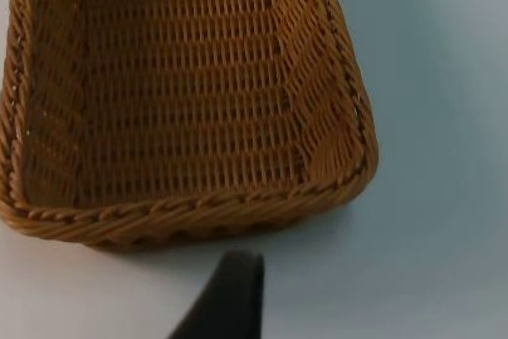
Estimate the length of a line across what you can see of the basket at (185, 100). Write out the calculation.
Physical span ≈ 19.6 cm
Opposite edges: (6, 66), (351, 49)
Span in the image = √((351 - 6)² + (66 - 49)²) = 345 px
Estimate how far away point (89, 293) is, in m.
0.414
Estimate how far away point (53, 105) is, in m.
0.451
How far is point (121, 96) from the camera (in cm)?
49.8
